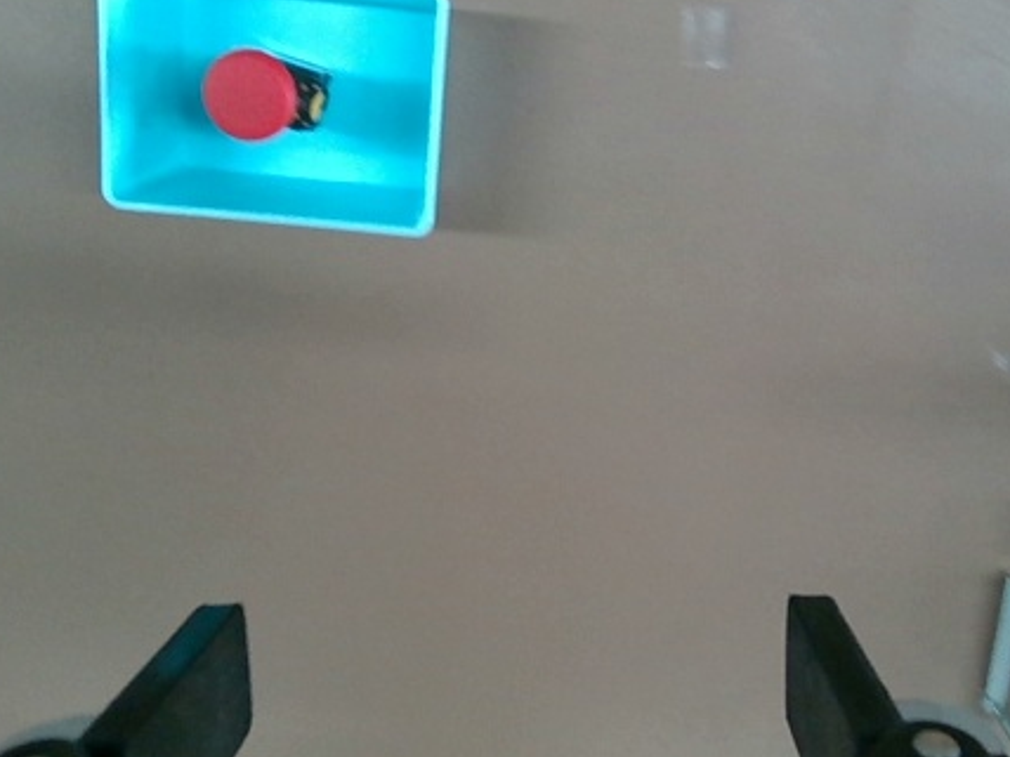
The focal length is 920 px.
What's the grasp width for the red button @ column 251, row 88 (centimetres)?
Best guess: 4 cm.
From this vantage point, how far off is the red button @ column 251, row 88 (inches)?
15 in or so.
